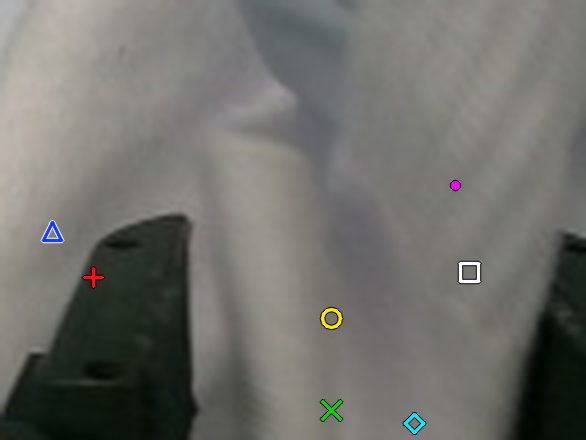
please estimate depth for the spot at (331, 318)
Approximately 4.0 inches.
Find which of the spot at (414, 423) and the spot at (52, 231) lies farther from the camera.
The spot at (52, 231).
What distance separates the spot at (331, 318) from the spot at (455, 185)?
Approximately 0.7 inches.
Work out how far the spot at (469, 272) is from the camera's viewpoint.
Approximately 3.6 inches.
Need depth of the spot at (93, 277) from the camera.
Approximately 3.6 inches.
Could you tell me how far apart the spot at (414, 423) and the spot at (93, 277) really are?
Approximately 1.3 inches.
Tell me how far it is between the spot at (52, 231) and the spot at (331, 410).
Approximately 1.8 inches.
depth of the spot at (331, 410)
Approximately 3.8 inches.
